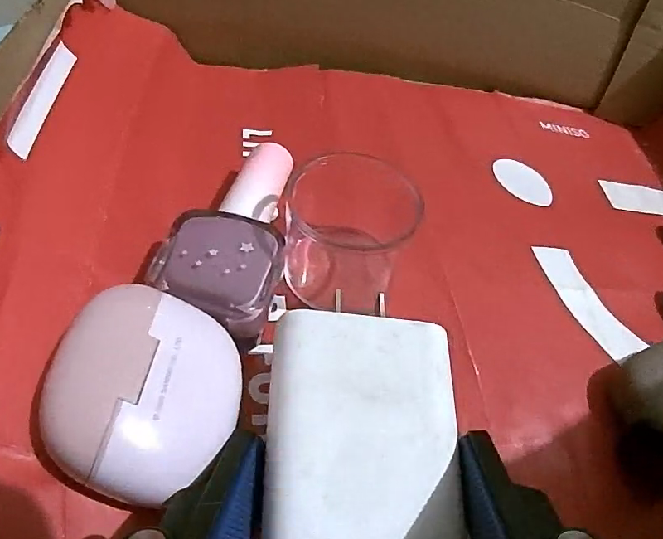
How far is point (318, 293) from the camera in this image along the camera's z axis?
14.7cm

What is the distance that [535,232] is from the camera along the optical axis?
0.654 feet

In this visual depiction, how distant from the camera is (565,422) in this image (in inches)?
5.66

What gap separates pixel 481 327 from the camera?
0.162 m

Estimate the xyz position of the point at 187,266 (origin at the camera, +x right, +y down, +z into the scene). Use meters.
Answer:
(-0.039, -0.001, 0.134)

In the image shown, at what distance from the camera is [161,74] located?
20.6cm

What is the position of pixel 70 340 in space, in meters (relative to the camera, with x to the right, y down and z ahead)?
(-0.059, 0.015, 0.103)

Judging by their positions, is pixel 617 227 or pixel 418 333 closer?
pixel 418 333

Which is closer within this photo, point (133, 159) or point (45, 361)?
point (45, 361)

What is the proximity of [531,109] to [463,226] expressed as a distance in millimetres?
125

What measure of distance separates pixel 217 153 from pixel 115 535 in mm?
144

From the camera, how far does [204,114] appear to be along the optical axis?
0.691 ft

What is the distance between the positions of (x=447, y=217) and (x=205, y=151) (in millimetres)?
98

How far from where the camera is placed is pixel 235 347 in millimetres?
124

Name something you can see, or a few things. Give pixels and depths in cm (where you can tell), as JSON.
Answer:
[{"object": "pale pink earbud case", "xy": [139, 390], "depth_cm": 10.1}, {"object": "purple square bottle", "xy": [218, 269], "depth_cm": 13.5}, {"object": "pink tube", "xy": [259, 179], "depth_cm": 16.6}, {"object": "clear glass cup", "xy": [354, 220]}, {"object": "white wall charger", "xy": [362, 421], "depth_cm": 10.8}]

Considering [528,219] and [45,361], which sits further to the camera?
[528,219]

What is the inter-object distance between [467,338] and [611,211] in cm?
12.9

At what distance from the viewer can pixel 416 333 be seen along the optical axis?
0.124 m
